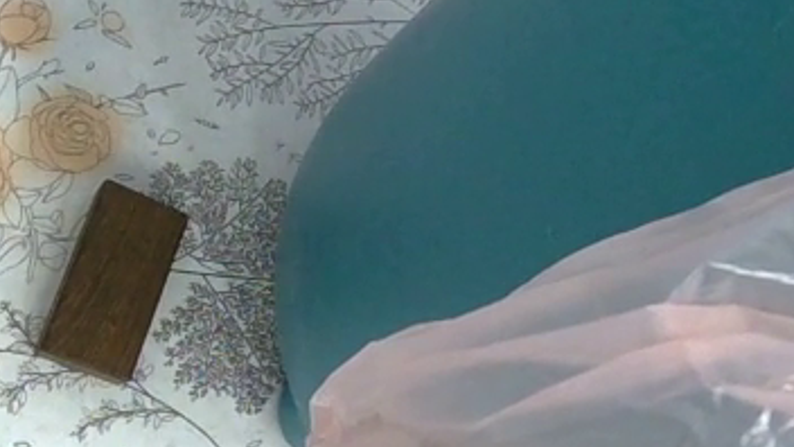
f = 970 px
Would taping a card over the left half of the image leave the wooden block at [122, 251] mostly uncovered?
no

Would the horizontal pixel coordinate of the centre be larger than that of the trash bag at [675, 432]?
no

